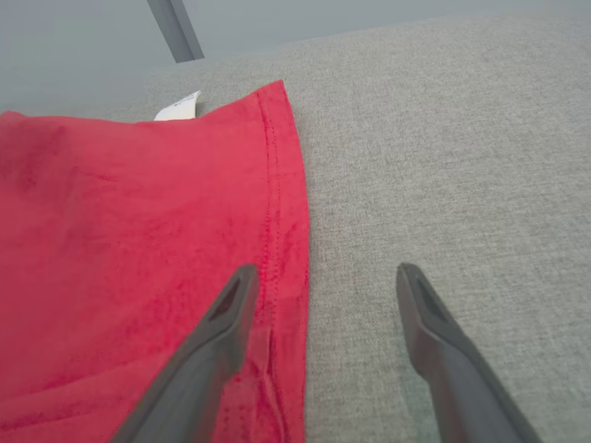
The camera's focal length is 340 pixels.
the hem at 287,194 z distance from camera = 156 millimetres
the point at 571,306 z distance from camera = 104 millimetres
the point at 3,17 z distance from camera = 593 millimetres
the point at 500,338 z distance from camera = 101 millimetres
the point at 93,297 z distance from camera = 134 millimetres
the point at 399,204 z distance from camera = 145 millimetres
